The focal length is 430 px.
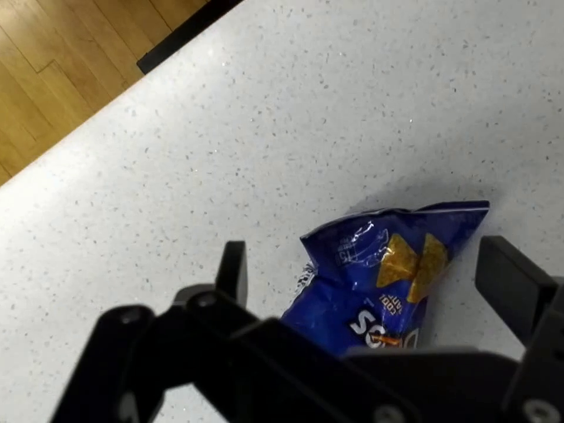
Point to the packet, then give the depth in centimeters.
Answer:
[366, 276], 25.9 centimeters

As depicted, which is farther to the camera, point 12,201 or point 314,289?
point 12,201

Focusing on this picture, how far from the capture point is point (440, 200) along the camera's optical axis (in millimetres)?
314

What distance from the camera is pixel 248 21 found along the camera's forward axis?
0.290 m

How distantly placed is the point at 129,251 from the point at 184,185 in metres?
0.065

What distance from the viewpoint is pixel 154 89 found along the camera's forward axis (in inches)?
11.66

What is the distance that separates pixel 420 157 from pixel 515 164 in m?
0.070

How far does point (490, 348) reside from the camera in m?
0.337

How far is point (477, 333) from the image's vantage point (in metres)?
0.334

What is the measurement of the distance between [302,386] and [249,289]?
0.250 metres

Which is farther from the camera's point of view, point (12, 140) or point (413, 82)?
point (12, 140)

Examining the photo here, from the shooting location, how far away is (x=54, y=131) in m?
1.147

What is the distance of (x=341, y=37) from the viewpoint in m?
0.293

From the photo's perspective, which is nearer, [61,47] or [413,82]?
[413,82]

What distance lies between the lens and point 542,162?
31.0 centimetres

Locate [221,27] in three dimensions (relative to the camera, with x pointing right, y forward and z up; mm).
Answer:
(-41, 290, 125)

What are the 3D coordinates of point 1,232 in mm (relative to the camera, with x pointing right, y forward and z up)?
(-204, 312, -16)

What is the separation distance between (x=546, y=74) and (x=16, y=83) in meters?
1.229
